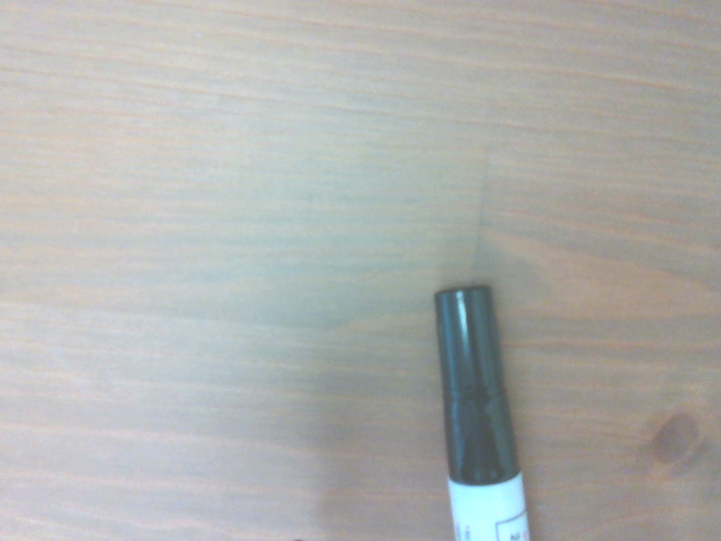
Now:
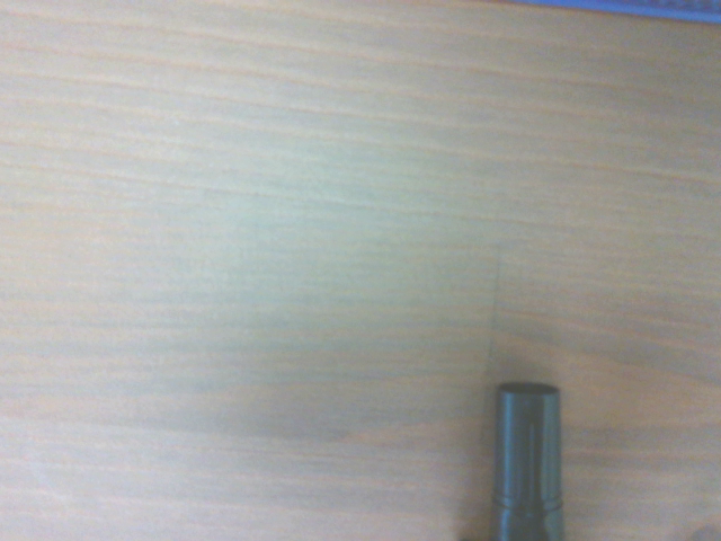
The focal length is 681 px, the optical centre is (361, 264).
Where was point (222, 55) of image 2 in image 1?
out of view
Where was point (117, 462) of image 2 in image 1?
[132, 346]
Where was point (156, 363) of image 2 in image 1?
[170, 254]
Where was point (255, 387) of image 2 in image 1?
[260, 278]
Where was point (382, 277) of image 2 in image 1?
[379, 177]
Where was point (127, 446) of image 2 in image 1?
[142, 332]
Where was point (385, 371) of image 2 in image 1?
[381, 264]
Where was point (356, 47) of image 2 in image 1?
out of view
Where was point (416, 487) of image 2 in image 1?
[408, 374]
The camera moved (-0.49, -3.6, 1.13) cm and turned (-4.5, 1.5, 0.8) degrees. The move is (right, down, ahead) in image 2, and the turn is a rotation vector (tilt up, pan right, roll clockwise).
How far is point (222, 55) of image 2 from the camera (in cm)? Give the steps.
Same point in image 1: out of view, so can't triangulate
Depth by eye ≈ 14.3 cm
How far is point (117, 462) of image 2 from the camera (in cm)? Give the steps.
Same point in image 1: (132, 346)
Lens distortion: small
Corrected for the turn = (132, 346) rotated by (4.5, -1.5, -0.8) degrees = (114, 296)
Shift in y = 296 - 462 = -166 px
Pixels from centre = 296 - 264 = 32 px
Depth = (focal length × move down - pixels from centre × move ahead) / shift = (681 × (-3.6) - 32 × 1.13) / (-166) = (-2451.6 - 36.16) / (-166) = -2487.76 / (-166) = 15.0 cm
